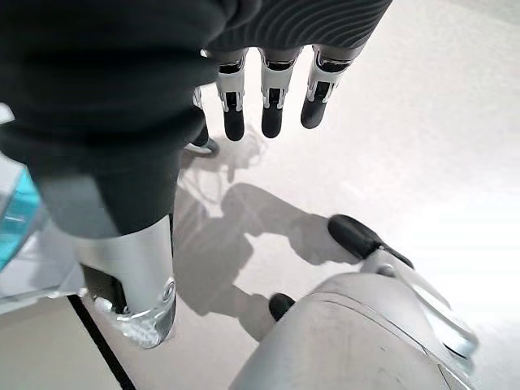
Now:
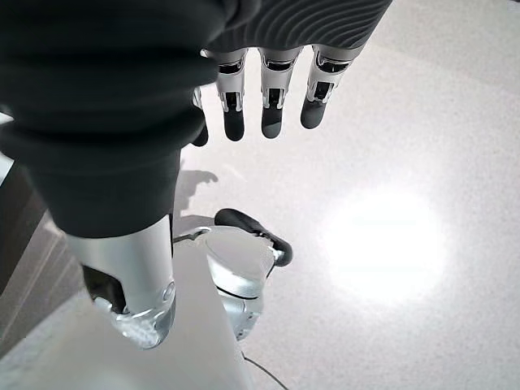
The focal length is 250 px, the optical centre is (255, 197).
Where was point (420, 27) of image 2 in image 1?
out of view
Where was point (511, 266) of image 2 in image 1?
out of view
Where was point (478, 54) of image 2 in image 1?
out of view
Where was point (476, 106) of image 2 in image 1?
out of view
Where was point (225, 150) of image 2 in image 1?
[348, 152]
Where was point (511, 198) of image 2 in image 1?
out of view
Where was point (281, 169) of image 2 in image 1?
[411, 182]
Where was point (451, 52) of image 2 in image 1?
out of view
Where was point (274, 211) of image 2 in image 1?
[393, 226]
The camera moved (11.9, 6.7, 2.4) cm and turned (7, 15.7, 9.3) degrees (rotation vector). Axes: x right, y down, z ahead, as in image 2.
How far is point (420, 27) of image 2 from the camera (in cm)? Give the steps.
In image 1: out of view, so can't triangulate
Depth ≈ 63.6 cm
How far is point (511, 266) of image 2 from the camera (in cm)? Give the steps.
In image 1: out of view, so can't triangulate
Depth ≈ 51.8 cm
